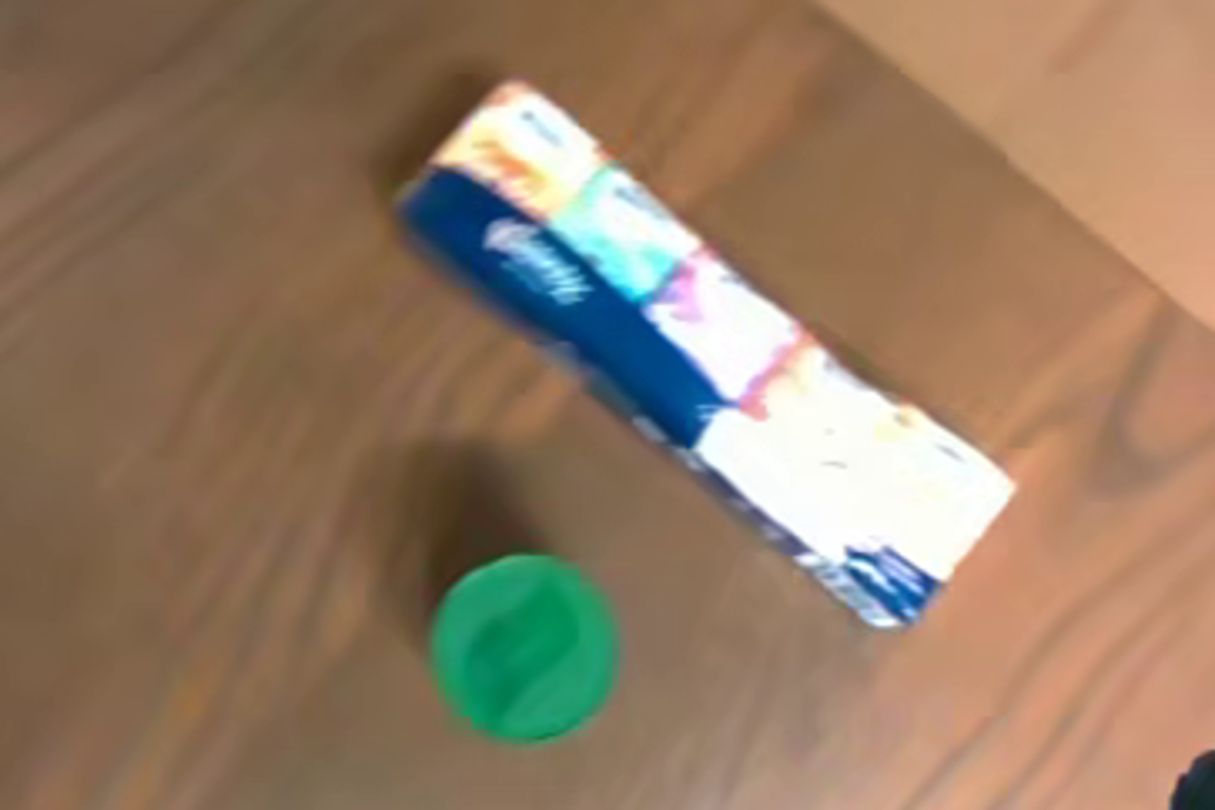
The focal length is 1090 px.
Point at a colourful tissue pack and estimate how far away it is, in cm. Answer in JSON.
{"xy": [697, 349], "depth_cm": 43.2}
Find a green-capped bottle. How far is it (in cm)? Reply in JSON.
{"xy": [520, 647], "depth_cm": 38.1}
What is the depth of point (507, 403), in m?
0.482
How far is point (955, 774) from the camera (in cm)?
46.6
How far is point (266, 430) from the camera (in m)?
0.472
